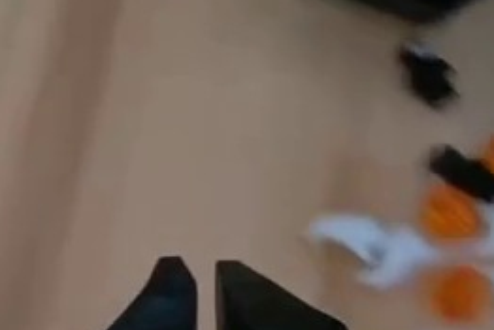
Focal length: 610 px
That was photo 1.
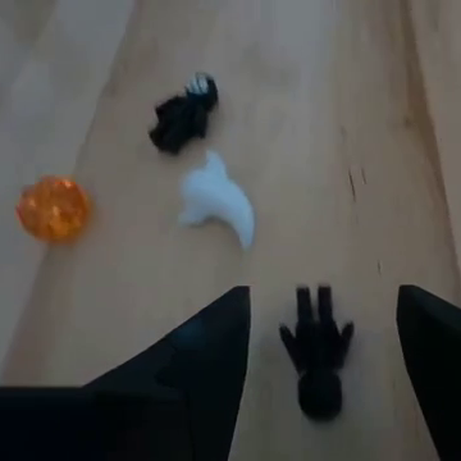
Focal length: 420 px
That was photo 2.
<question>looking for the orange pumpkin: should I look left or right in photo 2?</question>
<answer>left</answer>
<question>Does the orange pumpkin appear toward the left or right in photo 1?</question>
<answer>right</answer>
